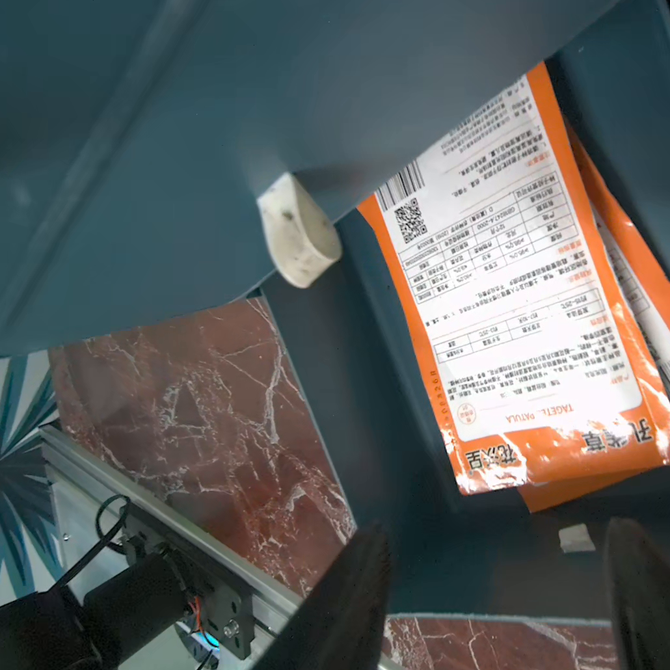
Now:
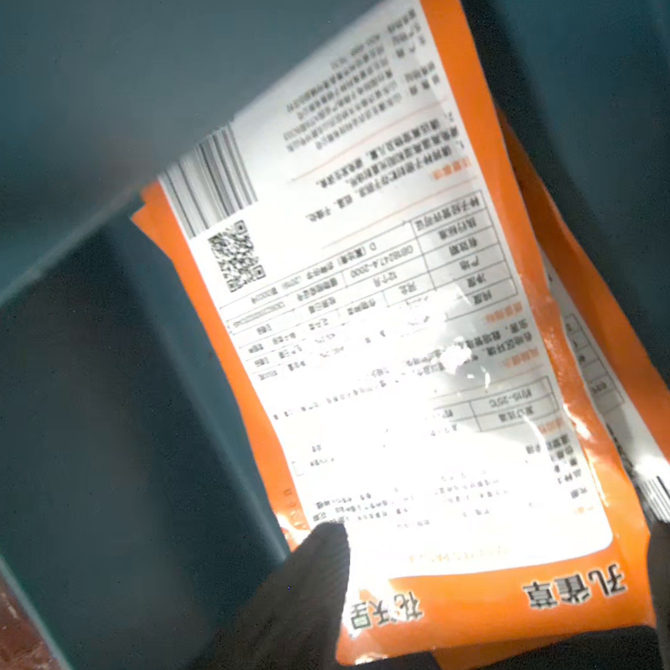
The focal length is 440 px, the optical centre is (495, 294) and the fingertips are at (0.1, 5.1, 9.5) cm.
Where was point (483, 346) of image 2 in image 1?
[556, 269]
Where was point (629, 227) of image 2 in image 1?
[649, 190]
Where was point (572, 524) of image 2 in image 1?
[614, 389]
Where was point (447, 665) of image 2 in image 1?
[531, 504]
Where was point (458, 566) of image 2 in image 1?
[539, 422]
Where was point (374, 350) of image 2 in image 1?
[489, 275]
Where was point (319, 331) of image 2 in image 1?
[457, 264]
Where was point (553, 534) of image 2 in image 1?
[602, 396]
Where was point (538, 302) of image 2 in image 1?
[590, 239]
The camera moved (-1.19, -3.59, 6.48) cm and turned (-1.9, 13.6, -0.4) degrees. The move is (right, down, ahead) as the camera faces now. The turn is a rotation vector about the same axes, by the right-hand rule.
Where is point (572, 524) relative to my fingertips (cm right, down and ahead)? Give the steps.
In image 1: (614, 389)
Lens distortion: small
Corrected for the turn = (614, 389) rotated by (1.9, -13.6, 0.4) degrees = (506, 371)
Parallax in y = 371 - 524 = -153 px
Pixels from centre = 371 - 294 = 77 px
Depth = (focal length * move down - pixels from centre * move ahead) / parallax = (440 * (-3.59) - 77 * 6.48) / (-153) = (-1579.6 - 498.96) / (-153) = -2078.56 / (-153) = 13.6 cm
Right of the camera: about 2.4 cm
Down from the camera: about 6.7 cm
Offset = (right, down, depth) - fingertips = (2.4, 6.7, 13.6) - (0.1, 5.1, 9.5) = (2.3, 1.6, 4.1) cm
Between the fingers? no
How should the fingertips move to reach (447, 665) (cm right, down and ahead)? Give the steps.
In image 1: (531, 504)
Lens distortion: small
Corrected for the turn = (531, 504) rotated by (1.9, -13.6, 0.4) degrees = (425, 488)
Parallax in y = 488 - 665 = -177 px
Pixels from centre = 488 - 294 = 194 px
Depth = (focal length * move down - pixels from centre * move ahead) / parallax = (440 * (-3.59) - 194 * 6.48) / (-177) = (-1579.6 - 1257.12) / (-177) = -2836.72 / (-177) = 16.0 cm
Right of the camera: about -1.8 cm
Down from the camera: about 12.7 cm
Offset = (right, down, depth) - fingertips = (-1.8, 12.7, 16.0) - (0.1, 5.1, 9.5) = (-1.9, 7.6, 6.5) cm
Between the fingers? no
